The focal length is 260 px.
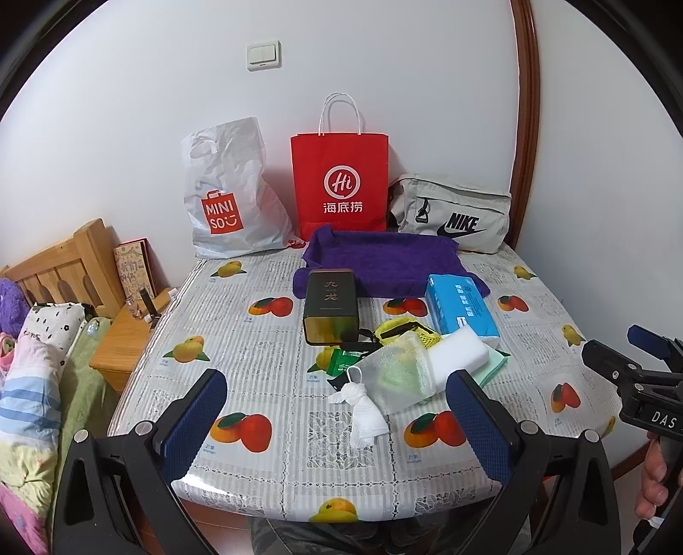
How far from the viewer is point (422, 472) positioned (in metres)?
0.239

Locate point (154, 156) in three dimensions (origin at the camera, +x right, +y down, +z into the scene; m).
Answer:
(-0.555, -0.425, 0.567)

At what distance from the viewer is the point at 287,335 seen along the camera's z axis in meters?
0.418

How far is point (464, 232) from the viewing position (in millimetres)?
608

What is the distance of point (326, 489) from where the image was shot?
0.231m

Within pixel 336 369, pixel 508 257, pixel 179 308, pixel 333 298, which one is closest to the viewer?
pixel 336 369

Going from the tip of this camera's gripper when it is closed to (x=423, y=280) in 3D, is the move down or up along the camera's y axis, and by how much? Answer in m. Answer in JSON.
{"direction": "up", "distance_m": 0.065}

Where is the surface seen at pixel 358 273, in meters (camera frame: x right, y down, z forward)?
(0.044, -0.047, 0.538)

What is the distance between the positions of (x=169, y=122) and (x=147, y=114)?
0.097m

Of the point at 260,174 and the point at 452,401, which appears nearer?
the point at 452,401

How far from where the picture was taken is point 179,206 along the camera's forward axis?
676 millimetres

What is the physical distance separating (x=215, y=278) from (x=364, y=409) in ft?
1.423

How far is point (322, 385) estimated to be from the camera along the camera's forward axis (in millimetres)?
342

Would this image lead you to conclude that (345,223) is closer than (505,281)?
No

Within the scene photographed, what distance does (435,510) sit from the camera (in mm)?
208

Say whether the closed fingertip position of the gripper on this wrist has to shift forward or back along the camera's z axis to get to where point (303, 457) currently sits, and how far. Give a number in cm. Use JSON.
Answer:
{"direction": "forward", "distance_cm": 13.1}

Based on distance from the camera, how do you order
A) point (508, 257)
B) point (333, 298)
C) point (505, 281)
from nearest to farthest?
point (333, 298) → point (505, 281) → point (508, 257)

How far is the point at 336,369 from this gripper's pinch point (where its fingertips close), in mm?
241

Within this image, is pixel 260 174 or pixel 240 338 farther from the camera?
pixel 260 174

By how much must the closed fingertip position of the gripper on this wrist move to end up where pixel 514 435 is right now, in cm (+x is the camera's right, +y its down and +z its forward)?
(5.6, 0.9, -7.0)

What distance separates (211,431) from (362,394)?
20.1 centimetres

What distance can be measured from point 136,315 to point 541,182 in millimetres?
1384

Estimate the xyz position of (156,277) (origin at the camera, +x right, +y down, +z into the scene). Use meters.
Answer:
(-0.676, -0.073, 0.809)

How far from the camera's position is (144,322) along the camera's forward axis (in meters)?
0.675

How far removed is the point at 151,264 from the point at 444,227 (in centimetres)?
96.5

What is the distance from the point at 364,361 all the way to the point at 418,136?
640mm

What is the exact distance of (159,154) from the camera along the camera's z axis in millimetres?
567
